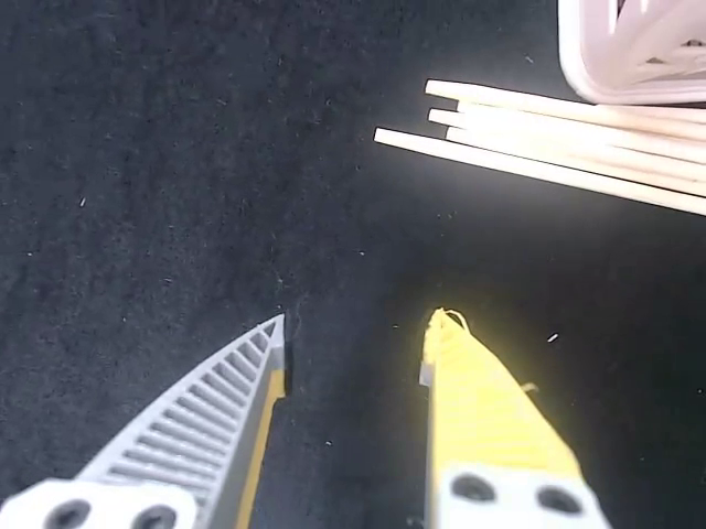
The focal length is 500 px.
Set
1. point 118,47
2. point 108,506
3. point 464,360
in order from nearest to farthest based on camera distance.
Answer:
point 108,506 → point 464,360 → point 118,47

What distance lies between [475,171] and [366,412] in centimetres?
9.6

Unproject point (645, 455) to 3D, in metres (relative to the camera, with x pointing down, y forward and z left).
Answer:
(0.074, 0.188, -0.114)

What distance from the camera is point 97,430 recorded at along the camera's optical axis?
186 mm

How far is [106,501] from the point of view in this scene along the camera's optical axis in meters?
0.070

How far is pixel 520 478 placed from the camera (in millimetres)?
76

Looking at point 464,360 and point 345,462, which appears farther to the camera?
point 345,462

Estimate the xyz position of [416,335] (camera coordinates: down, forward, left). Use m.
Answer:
(0.028, 0.183, -0.028)

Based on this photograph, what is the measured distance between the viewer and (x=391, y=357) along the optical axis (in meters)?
0.184

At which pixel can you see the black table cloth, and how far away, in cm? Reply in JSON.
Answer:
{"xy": [166, 165], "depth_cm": 17.8}

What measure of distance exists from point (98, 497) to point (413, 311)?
12.8 centimetres

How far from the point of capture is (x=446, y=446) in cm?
8.8

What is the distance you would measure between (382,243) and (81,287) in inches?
4.31

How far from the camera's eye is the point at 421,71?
0.578 feet

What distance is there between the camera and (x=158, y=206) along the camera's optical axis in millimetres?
179

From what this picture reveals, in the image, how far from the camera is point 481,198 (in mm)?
180

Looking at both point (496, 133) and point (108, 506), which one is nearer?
point (108, 506)

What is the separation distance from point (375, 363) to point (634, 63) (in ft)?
0.429
